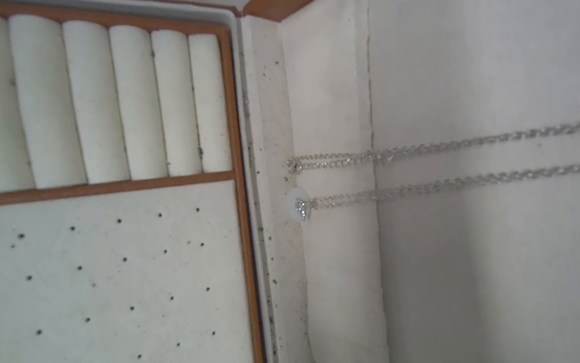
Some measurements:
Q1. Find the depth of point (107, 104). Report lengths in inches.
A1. Estimated at 5 in.

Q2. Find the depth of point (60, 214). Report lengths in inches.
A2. The depth is 5 in.

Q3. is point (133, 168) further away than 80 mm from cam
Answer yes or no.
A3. Yes

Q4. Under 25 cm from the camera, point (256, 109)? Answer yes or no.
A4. Yes

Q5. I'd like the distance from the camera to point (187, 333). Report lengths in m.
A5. Looks like 0.15 m.

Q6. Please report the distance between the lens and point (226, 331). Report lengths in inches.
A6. Around 6 in.

